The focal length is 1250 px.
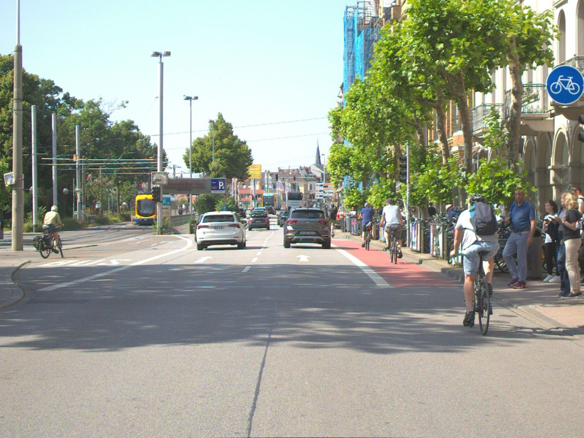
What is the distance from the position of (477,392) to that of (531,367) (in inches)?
75.9

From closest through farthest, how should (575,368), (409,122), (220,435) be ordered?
(220,435) < (575,368) < (409,122)

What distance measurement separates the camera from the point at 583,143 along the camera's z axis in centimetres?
3820

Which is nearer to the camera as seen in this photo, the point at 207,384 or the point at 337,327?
the point at 207,384

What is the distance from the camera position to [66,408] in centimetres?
934

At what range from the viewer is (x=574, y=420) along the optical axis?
9192 mm

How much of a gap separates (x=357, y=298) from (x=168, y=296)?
10.0 feet

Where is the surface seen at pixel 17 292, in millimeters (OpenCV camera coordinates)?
(-4576, 1222, 20930)

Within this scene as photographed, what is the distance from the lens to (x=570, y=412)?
31.9 ft

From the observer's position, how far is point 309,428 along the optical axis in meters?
8.56

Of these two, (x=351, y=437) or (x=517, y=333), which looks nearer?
(x=351, y=437)

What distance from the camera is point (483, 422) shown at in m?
9.17

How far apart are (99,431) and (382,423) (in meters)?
1.99

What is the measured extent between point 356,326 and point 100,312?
145 inches

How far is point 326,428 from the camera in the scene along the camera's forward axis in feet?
28.3

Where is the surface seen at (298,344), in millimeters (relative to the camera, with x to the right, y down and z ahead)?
(66, 1368, 13706)

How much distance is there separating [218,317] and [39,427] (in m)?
8.29

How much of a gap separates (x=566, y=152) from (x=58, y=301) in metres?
25.2

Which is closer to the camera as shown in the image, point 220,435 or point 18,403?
point 220,435

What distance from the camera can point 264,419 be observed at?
8.89 m

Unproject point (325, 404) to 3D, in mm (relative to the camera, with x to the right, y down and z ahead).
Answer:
(259, 1423, 9670)

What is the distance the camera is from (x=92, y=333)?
48.1 feet

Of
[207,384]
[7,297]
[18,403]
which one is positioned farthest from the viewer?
[7,297]
